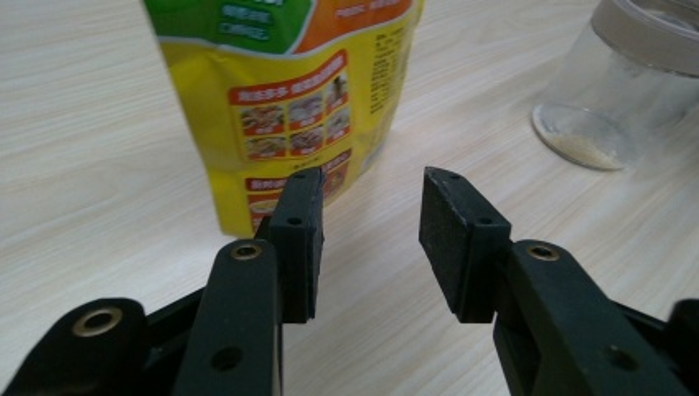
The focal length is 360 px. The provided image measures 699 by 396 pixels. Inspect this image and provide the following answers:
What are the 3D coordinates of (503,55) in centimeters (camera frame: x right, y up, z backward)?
(14.6, 13.3, -33.3)

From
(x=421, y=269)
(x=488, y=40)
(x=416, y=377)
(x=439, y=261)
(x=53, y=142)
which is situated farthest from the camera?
(x=488, y=40)

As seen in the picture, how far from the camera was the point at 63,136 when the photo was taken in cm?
21.7

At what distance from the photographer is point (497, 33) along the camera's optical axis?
35.7 cm

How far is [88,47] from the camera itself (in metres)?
0.275

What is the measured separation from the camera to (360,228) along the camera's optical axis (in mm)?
198

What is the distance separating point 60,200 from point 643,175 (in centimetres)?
36.8

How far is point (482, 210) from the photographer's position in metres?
0.085

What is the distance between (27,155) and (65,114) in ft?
0.123

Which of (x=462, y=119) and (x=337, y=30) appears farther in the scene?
(x=462, y=119)

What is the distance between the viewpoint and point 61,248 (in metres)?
0.173

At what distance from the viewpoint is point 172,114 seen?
239 millimetres

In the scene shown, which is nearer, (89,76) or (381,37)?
(381,37)

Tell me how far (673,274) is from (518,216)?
8.8 cm

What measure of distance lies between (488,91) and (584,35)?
8.1cm

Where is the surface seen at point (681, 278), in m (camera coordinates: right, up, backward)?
(0.187, -0.045, -0.199)

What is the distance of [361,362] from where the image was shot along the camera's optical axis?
0.155m
